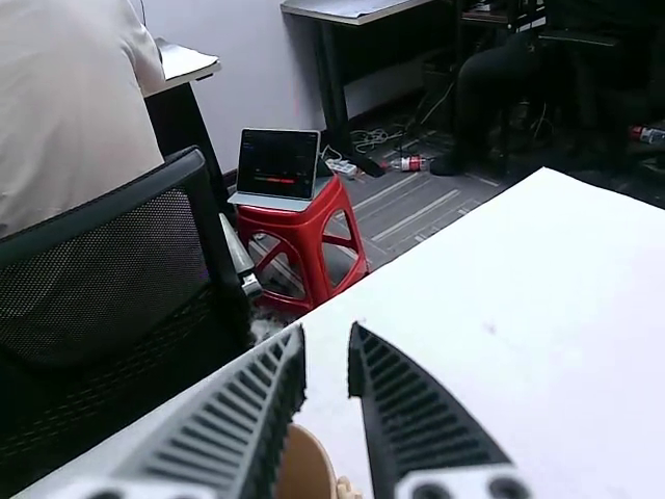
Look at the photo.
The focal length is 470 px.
[request] Estimate the distance that separates the laptop at (275,165) and the grey floor at (416,207). Answer in a sentence.
[reply] The real-world distance between the laptop at (275,165) and the grey floor at (416,207) is approximately 2.5 ft.
[request] Can you tell me which is farther away, the red stool at (300,234) or the grey floor at (416,207)? Answer in a sentence.
[reply] Out of the red stool at (300,234) and the grey floor at (416,207), the one further from the camera is the grey floor.
[request] Is the laptop at (275,165) at less than 8 ft from the camera? (Y/N)
[reply] Y
[request] how far is it the red stool at (300,234) to the spot at pixel (384,169)
Answer in a sentence.
[reply] The 3D distance between the red stool at (300,234) and the spot at pixel (384,169) comes to 3.2 ft.
[request] Tell me: the spot at pixel (216,255) or the spot at pixel (593,334), which is nearer the camera? Answer in a sentence.
[reply] Looking at the spot at pixel (216,255) and the spot at pixel (593,334), the camera sits closer to the spot at pixel (593,334).
[request] Depth reading at the spot at pixel (417,26)? Answer in a sentence.
[reply] Judging by eye, the spot at pixel (417,26) is 7.2 ft from the camera.
[request] Give the depth of the spot at pixel (384,169) relative to the camera. Answer in a sentence.
[reply] Seen from the camera, the spot at pixel (384,169) lies at a depth of 6.7 ft.
[request] quick q: the spot at pixel (452,458) under 0.5 ft from the cam? (Y/N)
[reply] Y
